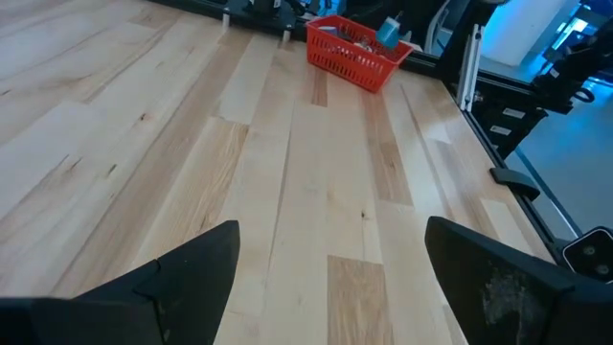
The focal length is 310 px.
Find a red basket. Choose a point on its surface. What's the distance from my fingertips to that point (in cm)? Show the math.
Where the fingertips would meet: at (337, 229), depth ≈ 11.0 cm
Red basket: at (365, 67), depth ≈ 45.7 cm
Ahead = object depth - fingertip depth = 45.7 - 11.0 = 34.7 cm
Right of the fingertips ≈ 7.4 cm
Down from the fingertips ≈ -17.8 cm
Distance = sqrt(ahead^2 + right^2 + down^2) = sqrt(34.7^2 + 7.4^2 + (-17.8)^2) = 39.7 cm
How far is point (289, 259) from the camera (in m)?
0.229
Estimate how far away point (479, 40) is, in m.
0.526
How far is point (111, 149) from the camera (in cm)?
26.4
